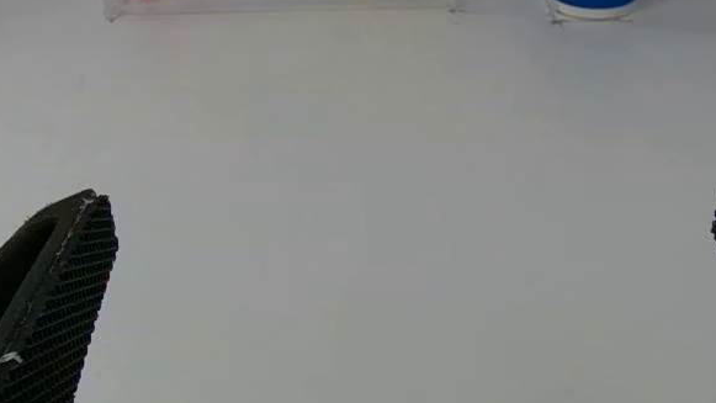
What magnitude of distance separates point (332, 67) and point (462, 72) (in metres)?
0.078

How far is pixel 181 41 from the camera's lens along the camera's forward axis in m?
0.520

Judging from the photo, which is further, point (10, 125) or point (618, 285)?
point (10, 125)

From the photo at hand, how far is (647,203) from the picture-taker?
14.46 inches

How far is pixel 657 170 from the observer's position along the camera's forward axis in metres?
0.390

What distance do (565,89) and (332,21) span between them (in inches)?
6.58

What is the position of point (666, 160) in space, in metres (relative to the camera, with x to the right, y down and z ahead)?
(0.151, -0.020, 0.396)

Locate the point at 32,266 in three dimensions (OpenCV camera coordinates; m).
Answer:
(-0.042, 0.009, 0.103)

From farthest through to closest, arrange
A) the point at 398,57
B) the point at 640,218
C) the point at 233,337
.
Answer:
the point at 398,57, the point at 640,218, the point at 233,337

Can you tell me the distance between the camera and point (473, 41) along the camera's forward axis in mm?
510

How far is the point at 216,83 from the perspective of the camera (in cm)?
47.2

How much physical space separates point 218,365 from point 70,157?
6.81 inches

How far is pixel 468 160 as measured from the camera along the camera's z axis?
399 millimetres

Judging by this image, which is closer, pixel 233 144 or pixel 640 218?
pixel 640 218

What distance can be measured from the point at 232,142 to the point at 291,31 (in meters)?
0.137

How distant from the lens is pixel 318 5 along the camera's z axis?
0.558 metres

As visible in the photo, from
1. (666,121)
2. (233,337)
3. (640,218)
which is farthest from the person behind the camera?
(666,121)

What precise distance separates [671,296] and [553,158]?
10.6 centimetres

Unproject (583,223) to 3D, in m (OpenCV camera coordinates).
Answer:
(0.100, 0.010, 0.356)

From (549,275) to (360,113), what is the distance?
15.5 cm

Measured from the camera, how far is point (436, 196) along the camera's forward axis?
37.4 cm

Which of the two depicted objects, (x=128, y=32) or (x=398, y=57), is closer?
(x=398, y=57)

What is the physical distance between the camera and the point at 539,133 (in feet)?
1.370
